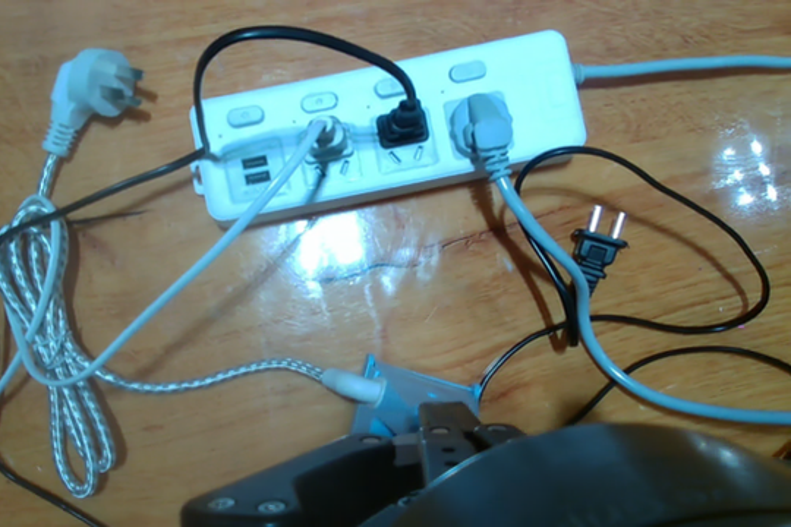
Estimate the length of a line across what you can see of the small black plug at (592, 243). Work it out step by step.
Actual size ≈ 2.5 cm
Edges: (576, 231), (614, 259)
Apparent size = sqrt((614 - 576)^2 + (259 - 231)^2) = 47 px
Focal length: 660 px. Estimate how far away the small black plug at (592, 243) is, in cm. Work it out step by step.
Distance from the camera = focal length * actual size / apparent size = 660 * 2.5 / 47 = 35.1 cm
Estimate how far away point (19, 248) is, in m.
0.381
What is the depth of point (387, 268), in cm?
39.2
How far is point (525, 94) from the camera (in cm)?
36.9
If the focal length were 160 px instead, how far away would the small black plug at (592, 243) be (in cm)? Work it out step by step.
Distance from the camera = focal length * actual size / apparent size = 160 * 2.5 / 47 = 8.5 cm
